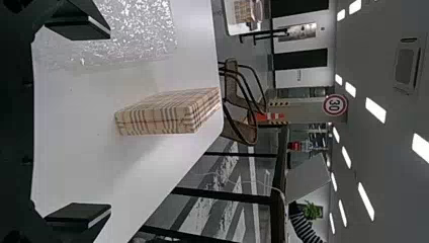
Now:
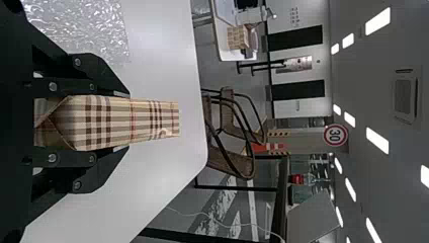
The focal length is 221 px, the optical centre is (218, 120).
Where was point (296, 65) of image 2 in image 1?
[300, 33]
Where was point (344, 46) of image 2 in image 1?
[350, 12]
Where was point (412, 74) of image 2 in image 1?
[416, 43]
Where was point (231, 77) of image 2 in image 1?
[233, 47]
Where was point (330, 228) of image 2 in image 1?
[322, 184]
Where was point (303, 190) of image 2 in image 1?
[300, 158]
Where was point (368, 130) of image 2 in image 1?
[368, 100]
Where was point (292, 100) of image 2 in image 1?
[294, 70]
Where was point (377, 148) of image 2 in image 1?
[375, 117]
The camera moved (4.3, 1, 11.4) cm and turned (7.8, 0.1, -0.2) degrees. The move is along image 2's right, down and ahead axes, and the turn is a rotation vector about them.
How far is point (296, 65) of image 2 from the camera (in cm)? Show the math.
In image 1: (300, 33)
Lens distortion: small
With the camera's turn undone = (300, 33) rotated by (-7.8, -0.1, 0.2) degrees = (296, 66)
Shift in y = 66 - 65 = 1 px, too small to triangulate
Estimated depth ≈ 983.3 cm
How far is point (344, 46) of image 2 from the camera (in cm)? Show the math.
In image 1: (350, 12)
Lens distortion: small
With the camera's turn undone = (350, 12) rotated by (-7.8, -0.1, 0.2) degrees = (343, 48)
Shift in y = 48 - 46 = 2 px, too small to triangulate
Estimated depth ≈ 686.8 cm
